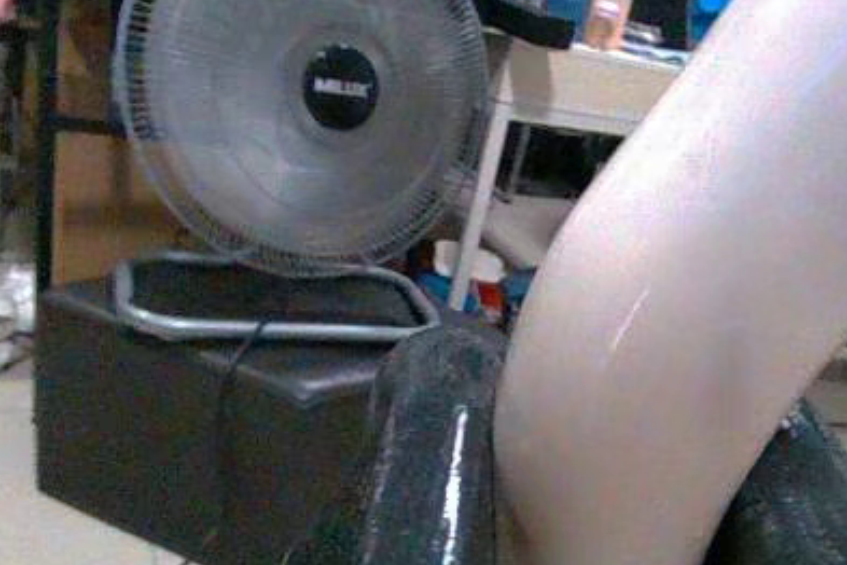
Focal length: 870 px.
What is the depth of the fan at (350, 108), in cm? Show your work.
Actual size ≈ 40.5 cm
Endpoints: (118, 103), (482, 111)
Apparent size = √((482 − 118)² + (111 − 103)²) = 364 px
Distance from the camera = focal length × actual size ÷ apparent size = 870 × 40.5 ÷ 364 = 96.8 cm
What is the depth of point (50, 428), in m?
1.035
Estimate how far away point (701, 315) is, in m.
0.061
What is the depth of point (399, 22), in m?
0.964
